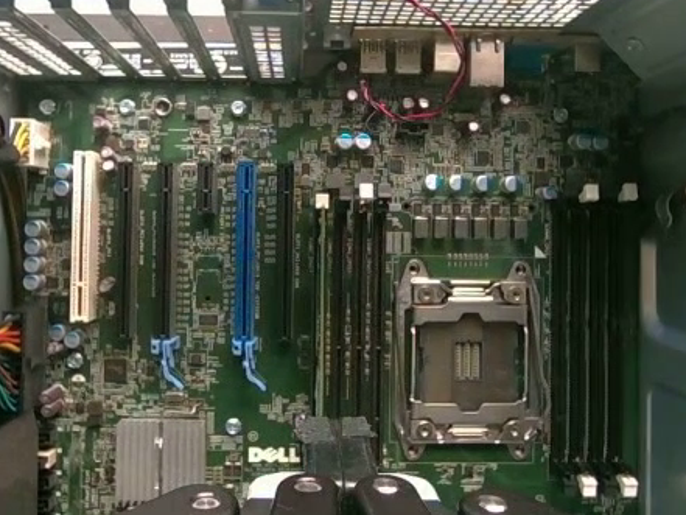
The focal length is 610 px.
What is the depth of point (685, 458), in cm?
28.5
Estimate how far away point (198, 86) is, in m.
0.32
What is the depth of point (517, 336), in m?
0.32
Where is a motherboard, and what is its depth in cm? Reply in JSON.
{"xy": [265, 262], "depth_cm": 32.2}
